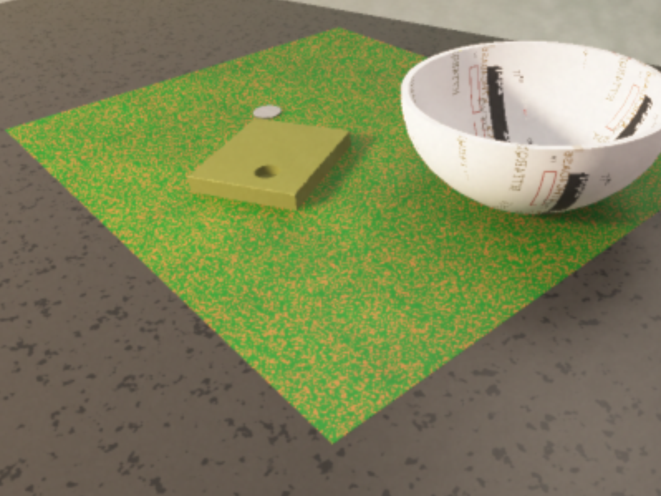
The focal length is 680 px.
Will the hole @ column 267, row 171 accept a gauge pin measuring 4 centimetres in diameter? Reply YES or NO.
NO.
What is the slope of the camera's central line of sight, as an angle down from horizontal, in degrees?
35°.
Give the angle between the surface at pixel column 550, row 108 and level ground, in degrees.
52°.
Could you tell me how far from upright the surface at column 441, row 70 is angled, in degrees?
6°.
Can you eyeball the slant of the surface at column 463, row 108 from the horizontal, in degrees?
55°.
